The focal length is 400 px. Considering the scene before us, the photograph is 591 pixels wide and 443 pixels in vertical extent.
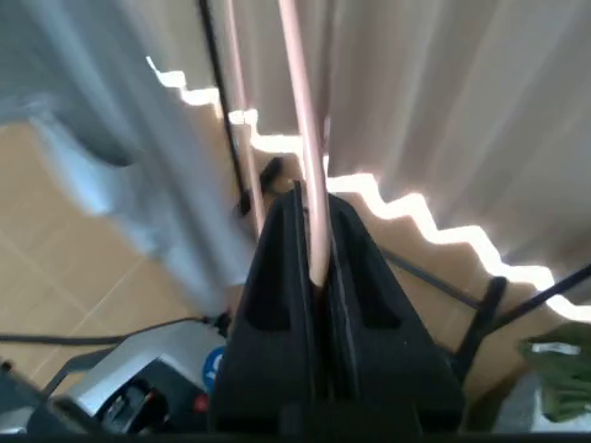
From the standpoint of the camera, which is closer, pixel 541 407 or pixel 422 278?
pixel 541 407

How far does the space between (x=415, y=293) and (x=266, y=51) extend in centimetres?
81.6

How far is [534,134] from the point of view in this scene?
0.90 meters

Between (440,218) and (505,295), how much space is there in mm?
293

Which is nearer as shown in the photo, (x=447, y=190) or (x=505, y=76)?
(x=505, y=76)

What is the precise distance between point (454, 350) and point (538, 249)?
0.37 m

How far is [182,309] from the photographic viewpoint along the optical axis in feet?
3.84

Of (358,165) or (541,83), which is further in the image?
(358,165)

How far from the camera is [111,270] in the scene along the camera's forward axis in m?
1.23

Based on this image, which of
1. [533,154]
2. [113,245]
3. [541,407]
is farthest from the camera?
[113,245]

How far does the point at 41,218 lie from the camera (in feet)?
4.30

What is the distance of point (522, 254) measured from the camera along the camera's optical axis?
1.18 metres

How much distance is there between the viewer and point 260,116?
4.423 ft

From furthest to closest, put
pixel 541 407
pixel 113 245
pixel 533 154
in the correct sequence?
pixel 113 245 → pixel 533 154 → pixel 541 407

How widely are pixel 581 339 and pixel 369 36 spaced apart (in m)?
0.71

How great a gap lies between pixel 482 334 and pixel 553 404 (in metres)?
0.42

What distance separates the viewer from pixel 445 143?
1.05 meters

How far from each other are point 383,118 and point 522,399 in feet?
2.39

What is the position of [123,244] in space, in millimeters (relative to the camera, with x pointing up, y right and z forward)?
(-74, -554, 1257)

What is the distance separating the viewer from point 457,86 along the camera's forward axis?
2.909ft

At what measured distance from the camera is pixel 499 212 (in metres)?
1.17

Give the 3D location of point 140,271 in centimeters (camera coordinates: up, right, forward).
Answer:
(-15.7, -48.6, 122.7)

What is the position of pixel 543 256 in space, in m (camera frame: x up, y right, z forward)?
(-0.100, 0.703, 1.143)
